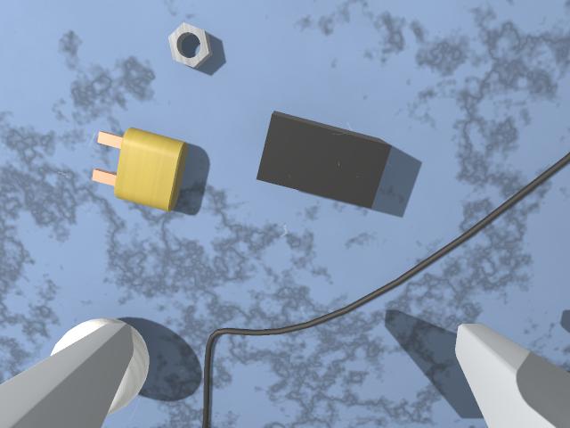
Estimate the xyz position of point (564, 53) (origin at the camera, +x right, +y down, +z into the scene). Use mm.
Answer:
(151, -86, 226)

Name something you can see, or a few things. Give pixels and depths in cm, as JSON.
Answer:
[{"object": "block", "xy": [322, 160], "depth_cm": 21.4}, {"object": "nut", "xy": [177, 42], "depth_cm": 21.9}, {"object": "plug", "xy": [145, 168], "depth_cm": 22.9}]

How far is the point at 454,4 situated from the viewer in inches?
8.67

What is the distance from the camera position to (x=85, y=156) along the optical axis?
0.808ft

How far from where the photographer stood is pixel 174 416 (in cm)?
30.0

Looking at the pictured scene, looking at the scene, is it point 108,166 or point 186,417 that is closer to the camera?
point 108,166

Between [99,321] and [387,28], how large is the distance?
0.771 feet

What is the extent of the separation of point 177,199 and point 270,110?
0.253 ft

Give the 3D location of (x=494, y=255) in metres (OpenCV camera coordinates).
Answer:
(0.131, 0.026, 0.261)

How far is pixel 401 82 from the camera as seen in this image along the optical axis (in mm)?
232

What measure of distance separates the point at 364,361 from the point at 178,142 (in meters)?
0.187

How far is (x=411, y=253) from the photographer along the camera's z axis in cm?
26.1

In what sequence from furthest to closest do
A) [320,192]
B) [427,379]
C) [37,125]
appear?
[427,379]
[37,125]
[320,192]

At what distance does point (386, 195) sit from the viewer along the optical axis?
25.1 cm

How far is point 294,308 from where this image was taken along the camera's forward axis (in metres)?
0.273

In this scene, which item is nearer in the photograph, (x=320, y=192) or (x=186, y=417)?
(x=320, y=192)

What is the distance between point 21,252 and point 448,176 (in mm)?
267

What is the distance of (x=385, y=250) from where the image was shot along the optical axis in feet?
0.856
